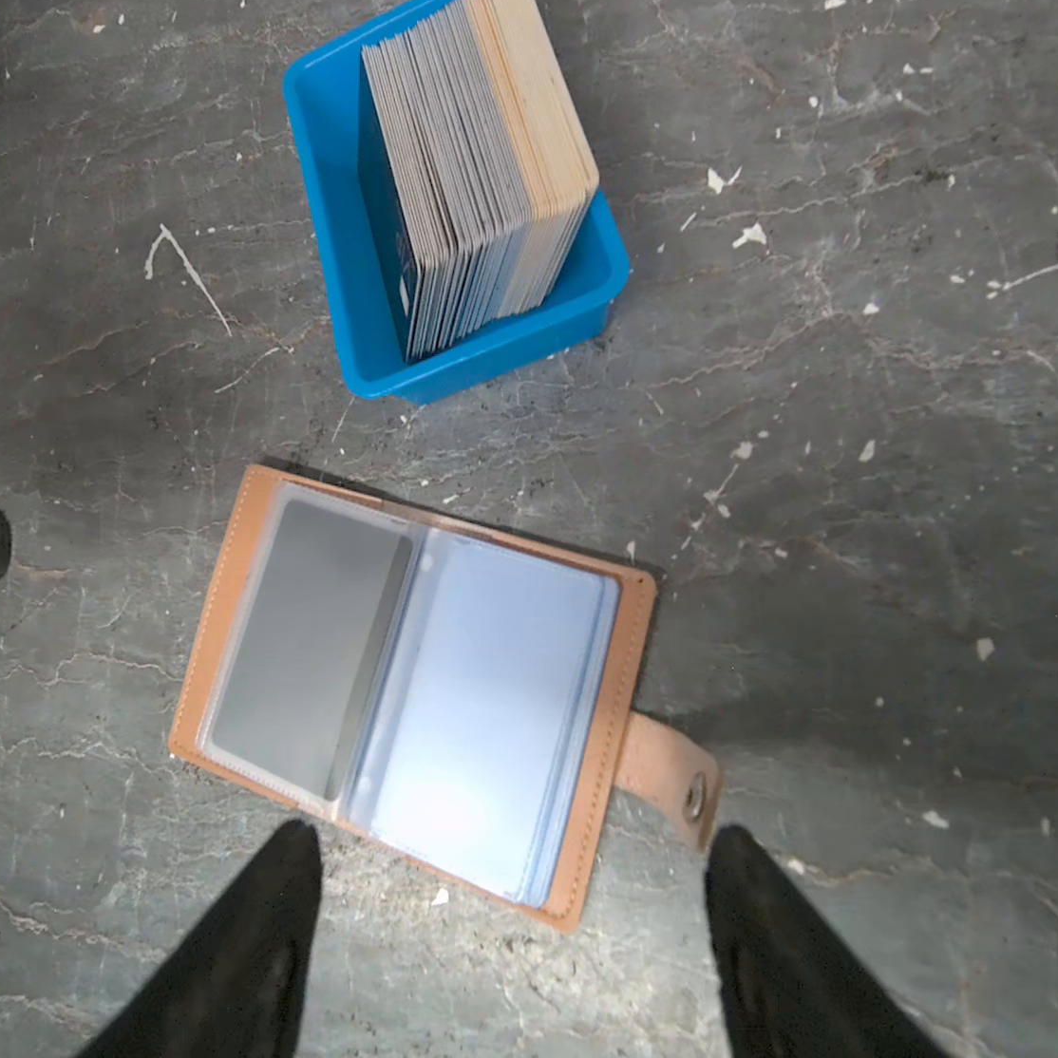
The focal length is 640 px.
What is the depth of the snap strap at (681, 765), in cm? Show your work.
Physical span ~ 2.3 cm
Edge pixels: (651, 803), (698, 745)
Span in the image = sqrt((698 - 651)**2 + (803 - 745)**2) = 75 px
Distance = focal length * physical span / span in the image = 640 * 2.3 / 75 = 19.6 cm
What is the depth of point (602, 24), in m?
0.26
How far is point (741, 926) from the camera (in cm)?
8.0
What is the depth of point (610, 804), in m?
0.20
